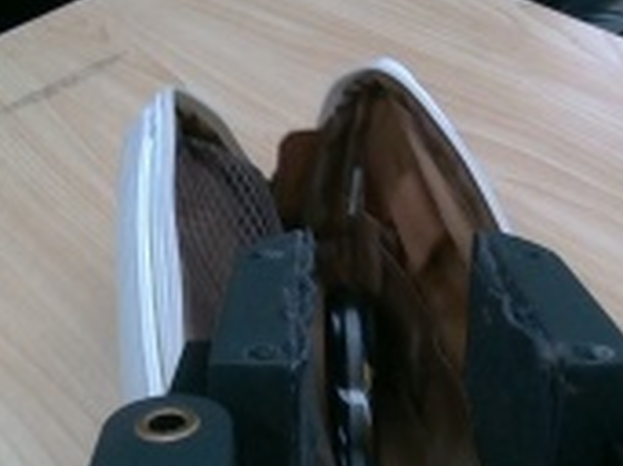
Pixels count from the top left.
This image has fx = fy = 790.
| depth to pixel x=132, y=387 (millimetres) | 173 |
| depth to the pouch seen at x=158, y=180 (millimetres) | 209 |
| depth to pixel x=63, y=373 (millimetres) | 297 |
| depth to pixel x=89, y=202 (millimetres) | 365 |
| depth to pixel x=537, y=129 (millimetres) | 384 |
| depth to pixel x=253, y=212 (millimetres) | 252 |
